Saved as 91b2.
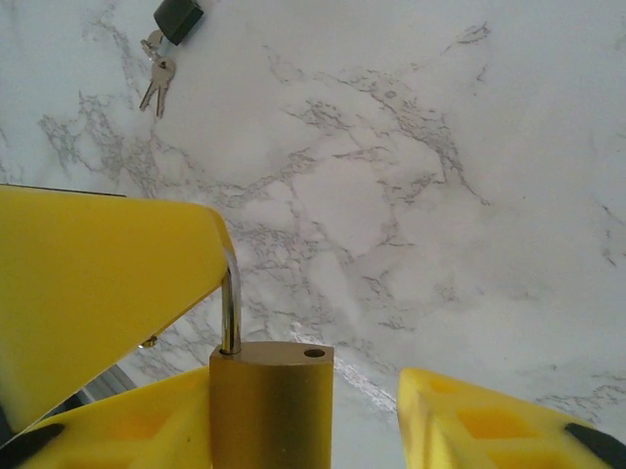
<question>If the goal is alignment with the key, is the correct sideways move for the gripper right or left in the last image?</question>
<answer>left</answer>
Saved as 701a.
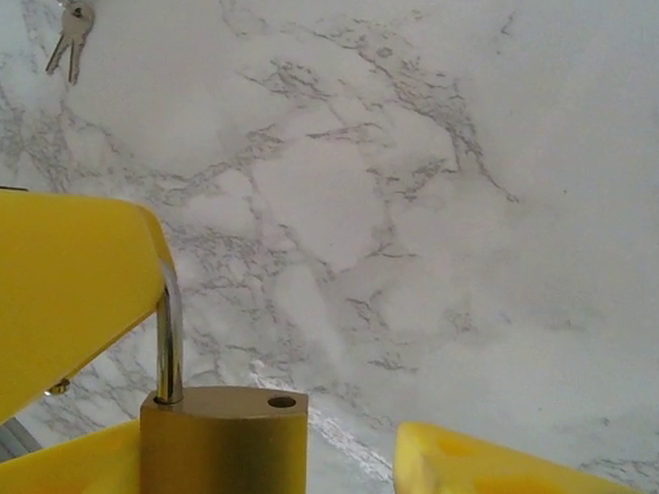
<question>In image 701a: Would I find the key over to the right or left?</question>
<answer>left</answer>
